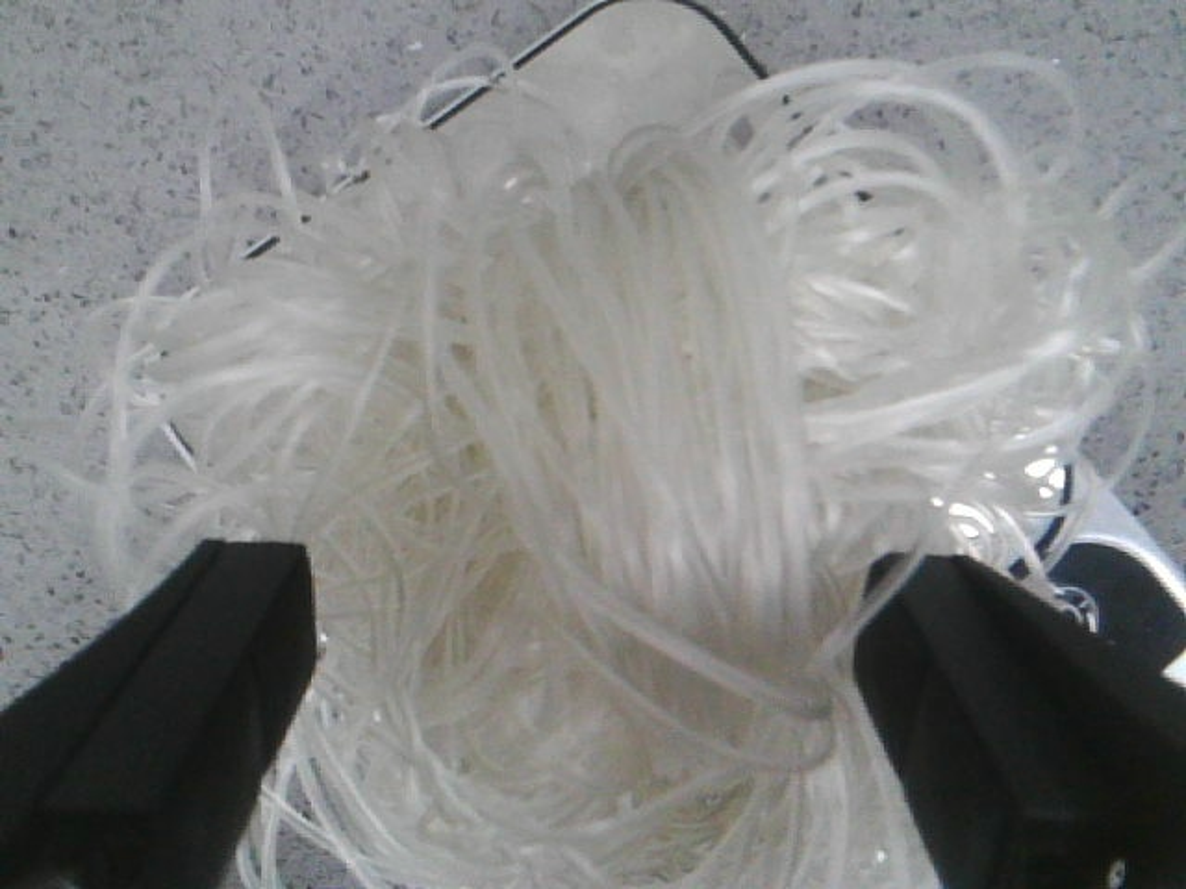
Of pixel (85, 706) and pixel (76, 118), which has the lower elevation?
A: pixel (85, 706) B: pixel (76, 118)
B
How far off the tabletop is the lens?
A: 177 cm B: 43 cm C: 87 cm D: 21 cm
D
